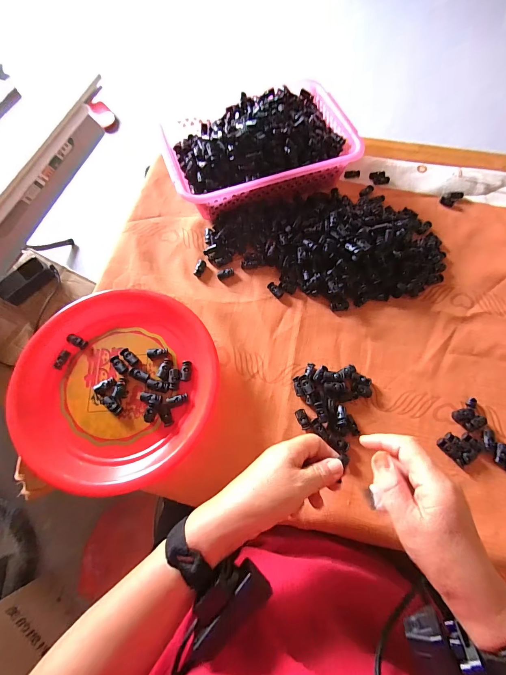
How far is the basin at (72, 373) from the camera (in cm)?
41.2
